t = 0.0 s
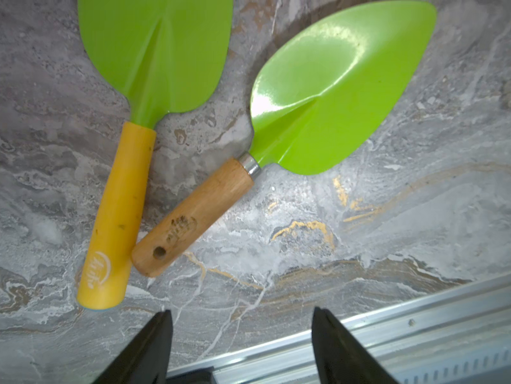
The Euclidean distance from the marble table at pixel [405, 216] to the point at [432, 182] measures 0.029 m.
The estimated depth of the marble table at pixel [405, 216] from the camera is 0.170 m.
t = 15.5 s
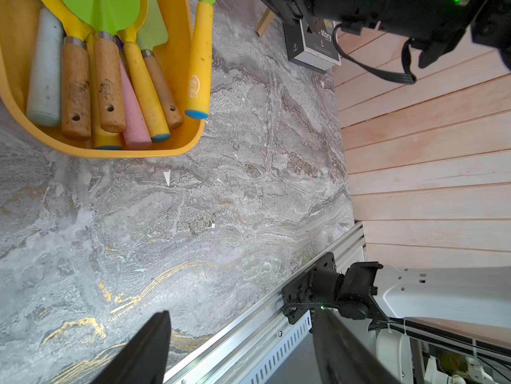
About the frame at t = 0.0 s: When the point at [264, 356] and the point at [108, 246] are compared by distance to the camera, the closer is the point at [108, 246].
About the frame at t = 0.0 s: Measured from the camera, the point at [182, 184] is 0.137 m away.
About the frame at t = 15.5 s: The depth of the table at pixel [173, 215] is 0.275 m.
